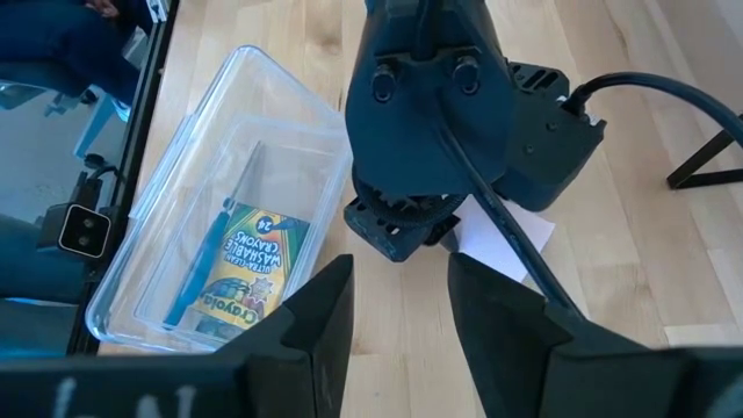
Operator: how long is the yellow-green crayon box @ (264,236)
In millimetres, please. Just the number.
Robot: 108
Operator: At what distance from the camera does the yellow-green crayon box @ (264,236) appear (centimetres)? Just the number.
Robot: 32.4
